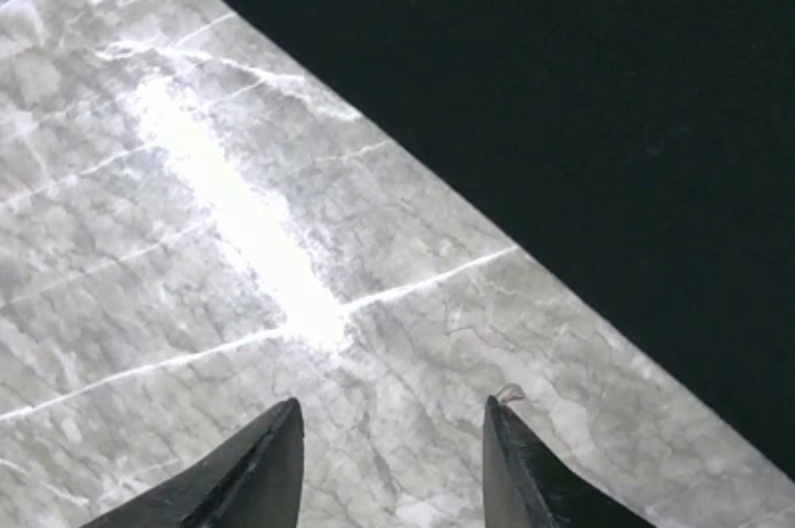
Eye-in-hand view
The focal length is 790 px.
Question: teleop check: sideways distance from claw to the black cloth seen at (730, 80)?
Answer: 91 millimetres to the right, approximately.

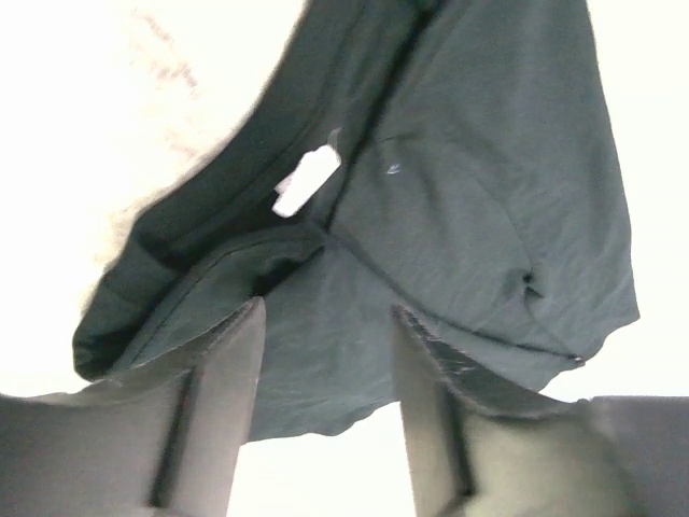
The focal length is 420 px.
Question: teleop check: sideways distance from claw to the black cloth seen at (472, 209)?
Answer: 84 millimetres to the right, approximately.

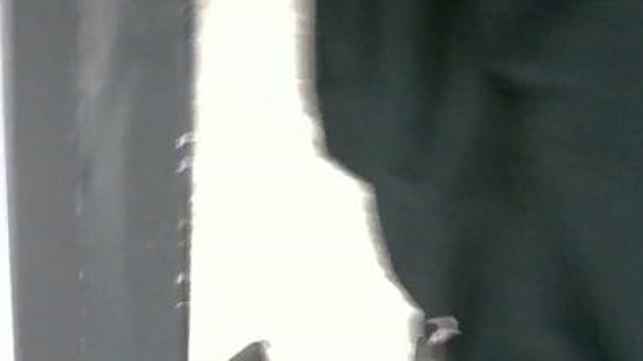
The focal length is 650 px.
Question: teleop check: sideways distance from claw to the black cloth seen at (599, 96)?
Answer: 71 millimetres to the right, approximately.

